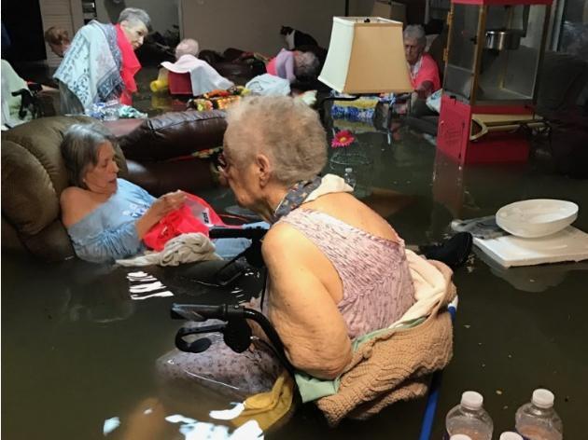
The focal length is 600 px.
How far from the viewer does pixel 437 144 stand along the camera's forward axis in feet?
13.5

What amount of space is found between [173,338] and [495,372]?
3.40 ft

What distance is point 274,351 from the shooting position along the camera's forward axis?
1.53 m

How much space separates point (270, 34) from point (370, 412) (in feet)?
21.4

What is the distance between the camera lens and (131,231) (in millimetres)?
2352

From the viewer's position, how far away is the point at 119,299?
2.25 metres

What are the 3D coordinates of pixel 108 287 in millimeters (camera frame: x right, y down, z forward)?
(-713, 261, 2322)

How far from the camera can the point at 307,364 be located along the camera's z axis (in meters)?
1.35

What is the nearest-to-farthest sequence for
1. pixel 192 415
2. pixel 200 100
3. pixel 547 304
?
pixel 192 415, pixel 547 304, pixel 200 100

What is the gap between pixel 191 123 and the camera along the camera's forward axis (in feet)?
9.92

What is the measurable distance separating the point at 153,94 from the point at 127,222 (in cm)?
360

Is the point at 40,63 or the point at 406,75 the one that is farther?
the point at 40,63

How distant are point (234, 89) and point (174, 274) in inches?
117

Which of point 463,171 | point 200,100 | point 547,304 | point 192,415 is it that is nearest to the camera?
point 192,415

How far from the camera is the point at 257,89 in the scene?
518cm

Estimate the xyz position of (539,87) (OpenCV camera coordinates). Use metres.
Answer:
(1.63, -0.88, 4.01)

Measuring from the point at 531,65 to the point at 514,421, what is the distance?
2732 mm

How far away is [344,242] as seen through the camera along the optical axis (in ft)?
4.60

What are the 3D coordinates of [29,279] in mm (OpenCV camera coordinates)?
(-1041, 233, 2373)

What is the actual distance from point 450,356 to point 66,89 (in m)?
3.12

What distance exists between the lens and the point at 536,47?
3.69 meters

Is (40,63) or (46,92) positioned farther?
(40,63)

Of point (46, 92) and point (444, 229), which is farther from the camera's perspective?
point (46, 92)
